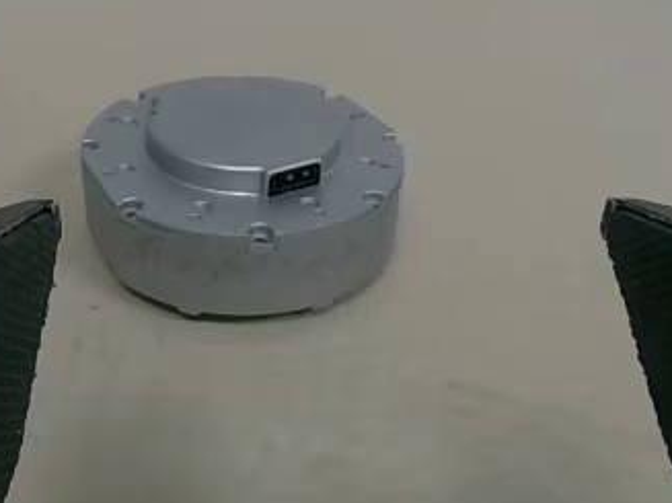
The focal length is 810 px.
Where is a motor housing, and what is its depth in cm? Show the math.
Location: (243, 194)
Endpoints: (85, 197), (399, 197)
Apparent size = 399 - 85 = 314 px
True size: about 8.4 cm
Depth = focal length * true size / apparent size = 810 * 8.4 / 314 = 21.7 cm
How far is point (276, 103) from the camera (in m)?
0.24
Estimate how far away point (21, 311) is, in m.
0.09
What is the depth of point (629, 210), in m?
0.10
